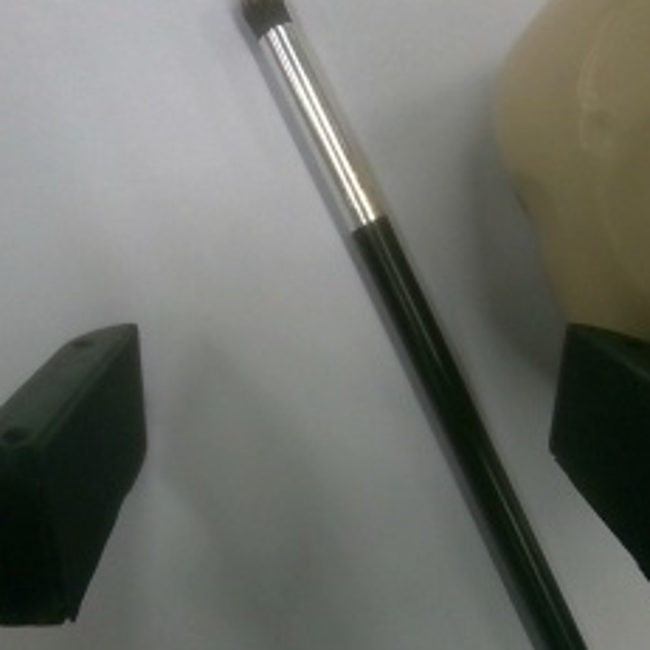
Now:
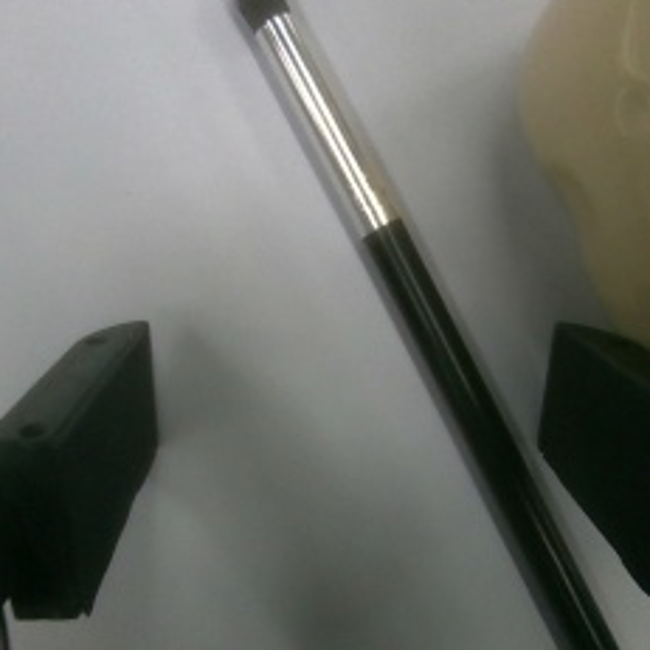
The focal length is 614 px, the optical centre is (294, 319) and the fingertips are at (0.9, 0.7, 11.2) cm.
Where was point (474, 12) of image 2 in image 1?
[454, 34]
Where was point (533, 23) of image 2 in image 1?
[504, 46]
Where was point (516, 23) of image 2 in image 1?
[492, 45]
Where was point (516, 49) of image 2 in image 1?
[491, 68]
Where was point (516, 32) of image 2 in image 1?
[492, 53]
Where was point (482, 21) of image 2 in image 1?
[461, 42]
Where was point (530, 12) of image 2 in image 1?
[502, 36]
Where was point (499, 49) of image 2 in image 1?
[475, 67]
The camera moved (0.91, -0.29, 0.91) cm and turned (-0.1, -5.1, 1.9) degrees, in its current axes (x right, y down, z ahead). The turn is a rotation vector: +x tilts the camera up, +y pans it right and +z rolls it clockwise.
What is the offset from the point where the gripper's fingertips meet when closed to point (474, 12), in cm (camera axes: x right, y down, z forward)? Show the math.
Same point in image 1: (454, 34)
Lens distortion: small
With the camera's turn undone = (454, 34) rotated by (0.1, 5.1, -1.9) degrees = (504, 19)
Disparity in x = 504 - 474 = 30 px
Pixels from centre = 504 - 294 = 210 px
Depth = (focal length * move right - pixels from centre * move ahead) / disparity = (614 * 0.91 - 210 * 0.91) / 30 = (558.74 - 191.1) / 30 = 367.64 / 30 = 12.3 cm
Right of the camera = (x - centre x) * depth / focal length = (474 - 294) * 12.3 / 614 = 3.6 cm
Down from the camera = (y - centre y) * depth / focal length = (12 - 319) * 12.3 / 614 = -6.2 cm
From the fingertips = (right, down, depth) - fingertips = (3.6, -6.2, 12.3) - (0.9, 0.7, 11.2) = (2.7, -6.9, 1.1) cm
Between the fingers? no
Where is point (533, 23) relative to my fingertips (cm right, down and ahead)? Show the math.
Same point in image 1: (504, 46)
Lens distortion: small
With the camera's turn undone = (504, 46) rotated by (0.1, 5.1, -1.9) degrees = (558, 27)
Disparity in x = 558 - 533 = 25 px
Pixels from centre = 558 - 294 = 264 px
Depth = (focal length * move right - pixels from centre * move ahead) / disparity = (614 * 0.91 - 264 * 0.91) / 25 = (558.74 - 240.24) / 25 = 318.5 / 25 = 12.7 cm
Right of the camera = (x - centre x) * depth / focal length = (533 - 294) * 12.7 / 614 = 4.9 cm
Down from the camera = (y - centre y) * depth / focal length = (23 - 319) * 12.7 / 614 = -6.1 cm
From the fingertips = (right, down, depth) - fingertips = (4.9, -6.1, 12.7) - (0.9, 0.7, 11.2) = (4.0, -6.8, 1.5) cm
Between the fingers? no
